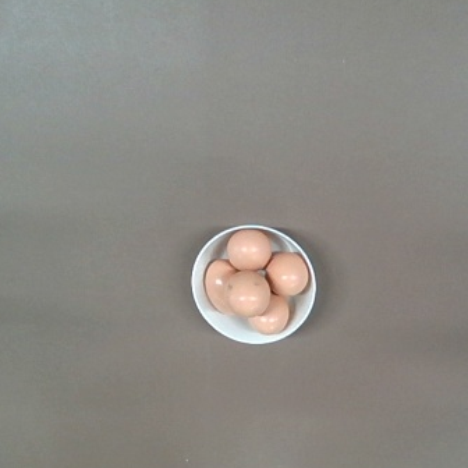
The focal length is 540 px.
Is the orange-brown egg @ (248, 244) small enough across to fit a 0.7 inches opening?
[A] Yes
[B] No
[B]
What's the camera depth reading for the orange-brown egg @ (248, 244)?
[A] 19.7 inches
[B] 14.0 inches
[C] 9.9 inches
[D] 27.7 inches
[A]
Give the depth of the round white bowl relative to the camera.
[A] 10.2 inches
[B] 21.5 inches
[B]
